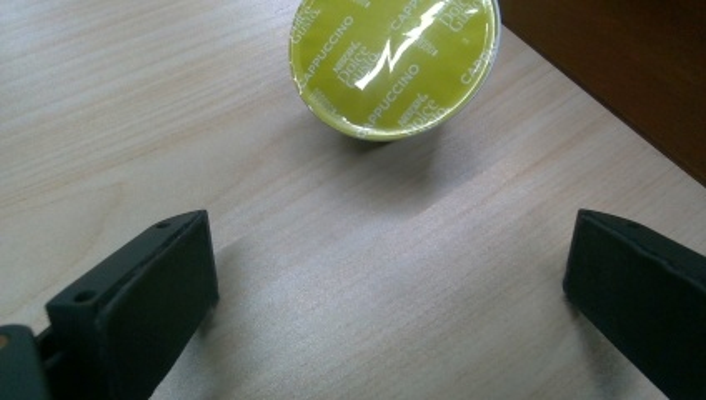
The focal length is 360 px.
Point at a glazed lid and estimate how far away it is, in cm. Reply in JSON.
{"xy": [390, 57], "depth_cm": 9.2}
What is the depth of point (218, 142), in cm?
12.1
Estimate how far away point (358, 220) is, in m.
0.109
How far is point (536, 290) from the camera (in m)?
0.100
